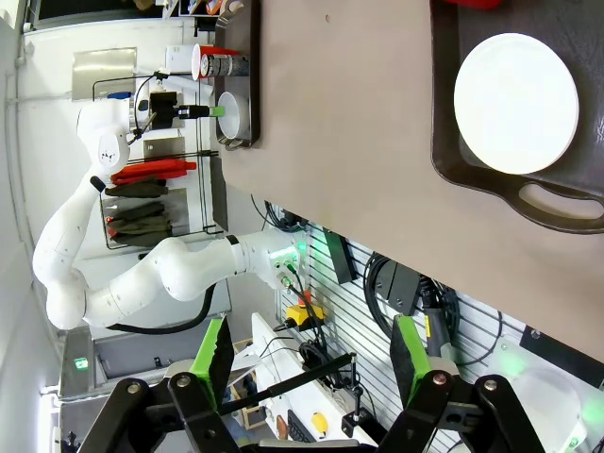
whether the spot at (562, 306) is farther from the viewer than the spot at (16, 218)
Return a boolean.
false
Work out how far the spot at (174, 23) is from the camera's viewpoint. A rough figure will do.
3.0 m
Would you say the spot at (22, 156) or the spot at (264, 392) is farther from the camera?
the spot at (22, 156)
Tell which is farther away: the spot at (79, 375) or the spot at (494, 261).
the spot at (79, 375)
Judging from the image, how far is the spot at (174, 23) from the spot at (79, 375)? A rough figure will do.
4.0 m
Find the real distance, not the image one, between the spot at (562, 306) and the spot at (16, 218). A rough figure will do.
4.2 m
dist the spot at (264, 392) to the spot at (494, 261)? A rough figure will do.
0.5 m
